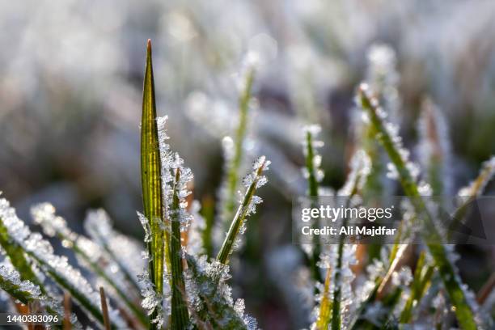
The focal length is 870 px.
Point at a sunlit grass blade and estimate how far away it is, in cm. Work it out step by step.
Pixel: (153, 179)
Endpoints: (148, 40), (160, 295)
Span in the image = √((160 − 148)² + (295 − 40)²) = 255 px
True span ≈ 3.8 cm
Distance from the camera = focal length × true span ÷ span in the image = 870 × 3.8 ÷ 255 = 13.0 cm
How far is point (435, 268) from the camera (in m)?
0.14
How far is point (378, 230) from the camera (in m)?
0.16
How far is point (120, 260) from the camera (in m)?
0.16
